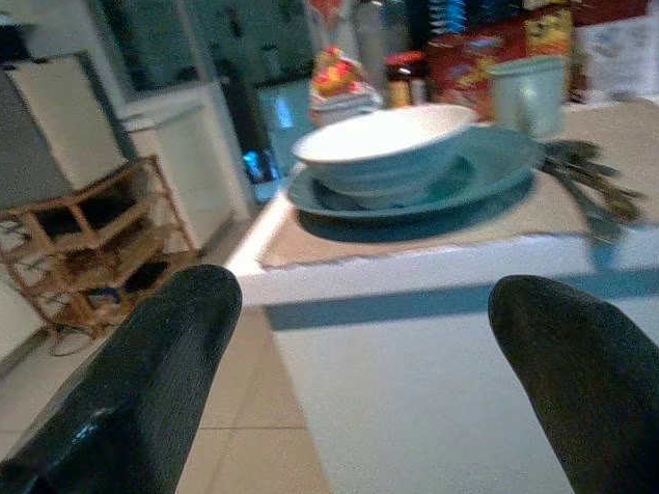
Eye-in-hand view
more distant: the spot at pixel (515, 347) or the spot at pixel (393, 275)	spot at pixel (393, 275)
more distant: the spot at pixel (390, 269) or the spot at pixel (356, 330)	spot at pixel (356, 330)
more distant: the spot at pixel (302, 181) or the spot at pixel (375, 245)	spot at pixel (302, 181)
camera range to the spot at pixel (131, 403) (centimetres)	5.8
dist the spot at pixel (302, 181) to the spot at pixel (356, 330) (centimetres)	16.2
